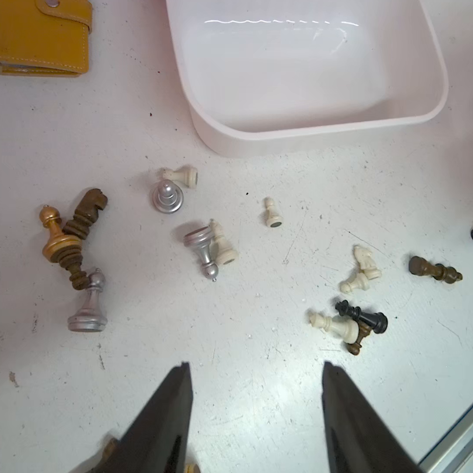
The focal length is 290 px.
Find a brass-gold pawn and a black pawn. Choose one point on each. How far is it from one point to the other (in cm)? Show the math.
Brass-gold pawn: at (62, 250), depth ≈ 20.9 cm
Black pawn: at (373, 318), depth ≈ 26.0 cm
Difference in the image plane ≈ 25.1 cm
Depth difference = 26.0 - 20.9 = 5.1 cm
Distance = √(difference in the image plane² + depth difference²) = √(25.1² + 5.1²) = 25.6 cm
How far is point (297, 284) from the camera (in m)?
0.264
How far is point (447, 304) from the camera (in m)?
0.298
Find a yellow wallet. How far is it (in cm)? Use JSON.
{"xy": [36, 15], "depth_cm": 24.1}
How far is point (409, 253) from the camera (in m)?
0.299
